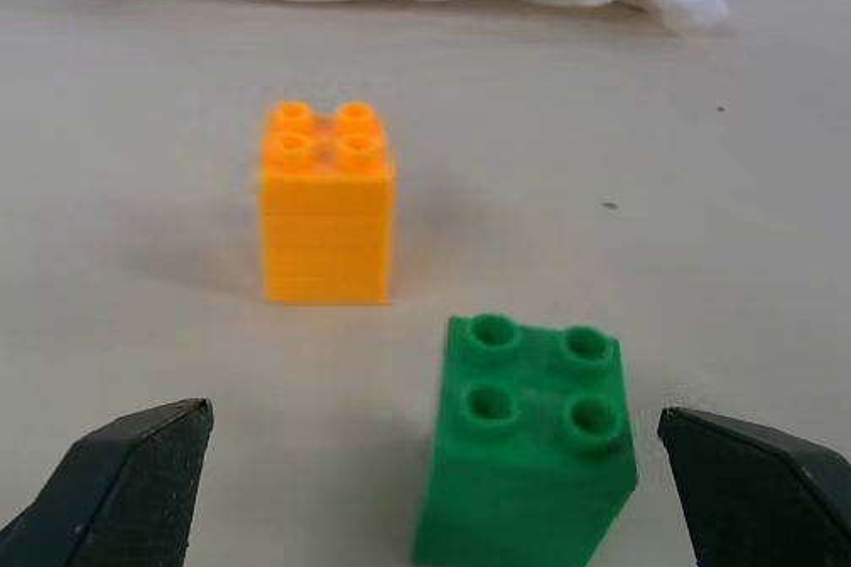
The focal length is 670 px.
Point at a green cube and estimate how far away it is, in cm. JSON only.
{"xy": [527, 449], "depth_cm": 10.4}
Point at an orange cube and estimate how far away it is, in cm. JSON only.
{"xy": [328, 198], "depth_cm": 15.9}
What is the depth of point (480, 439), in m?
0.104
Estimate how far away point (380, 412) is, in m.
0.145
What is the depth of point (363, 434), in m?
0.140
